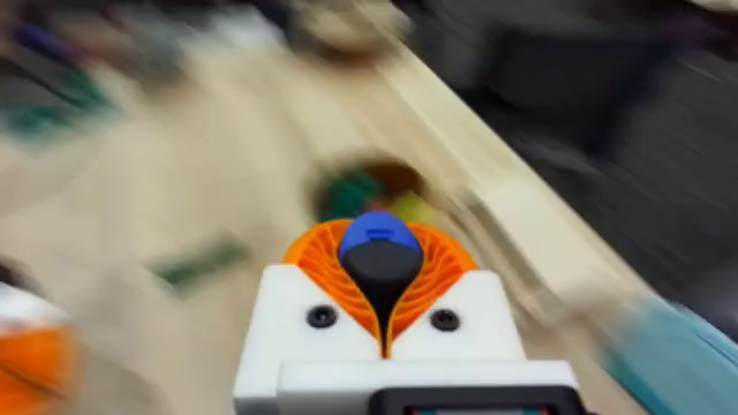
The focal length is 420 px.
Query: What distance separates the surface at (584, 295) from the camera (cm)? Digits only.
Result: 43.7
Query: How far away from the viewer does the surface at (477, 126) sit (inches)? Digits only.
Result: 27.2
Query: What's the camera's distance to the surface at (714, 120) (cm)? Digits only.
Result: 210.0
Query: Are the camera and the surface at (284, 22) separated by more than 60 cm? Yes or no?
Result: yes
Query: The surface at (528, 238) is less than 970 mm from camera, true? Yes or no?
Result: yes
